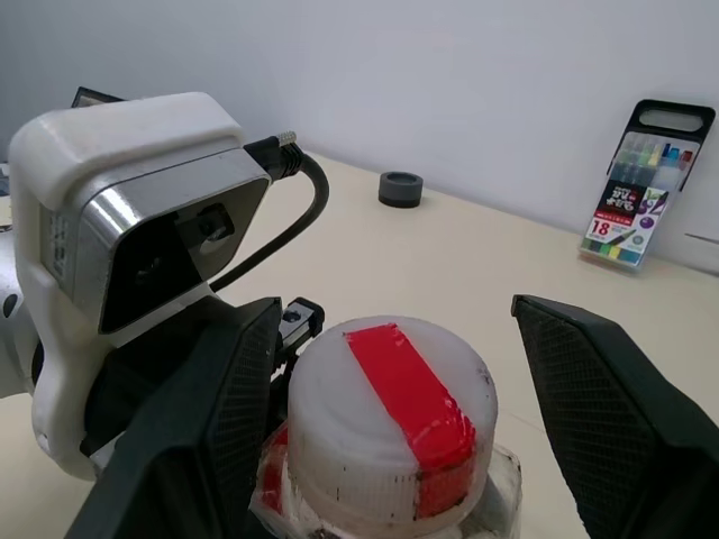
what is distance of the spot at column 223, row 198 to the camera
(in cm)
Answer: 9.9 centimeters
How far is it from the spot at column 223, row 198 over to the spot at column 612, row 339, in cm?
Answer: 8.1 centimeters
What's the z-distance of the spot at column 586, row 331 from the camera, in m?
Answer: 0.076 meters
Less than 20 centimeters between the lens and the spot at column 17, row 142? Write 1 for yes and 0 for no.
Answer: 1
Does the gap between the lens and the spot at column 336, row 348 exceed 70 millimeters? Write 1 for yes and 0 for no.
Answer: 1
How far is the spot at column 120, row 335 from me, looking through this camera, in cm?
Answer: 12.8 centimeters
